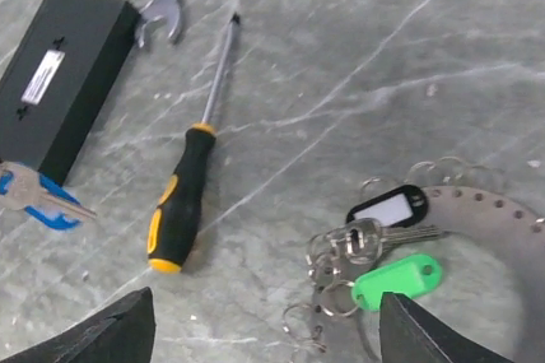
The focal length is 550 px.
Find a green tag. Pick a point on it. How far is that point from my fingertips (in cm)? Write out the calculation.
Where the fingertips would meet: pixel (267, 305), depth ≈ 14.9 cm
Green tag: pixel (408, 277), depth ≈ 29.5 cm
Forward = object depth − fingertip depth = 29.5 − 14.9 = 14.6 cm
Right of the fingertips ≈ 6.9 cm
Down from the fingertips ≈ 0.3 cm
Straight-line distance = √(forward² + right² + down²) = √(14.6² + 6.9² + 0.3²) = 16.2 cm
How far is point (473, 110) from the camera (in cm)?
32.1
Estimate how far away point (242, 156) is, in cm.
37.4
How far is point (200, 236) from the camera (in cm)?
36.6
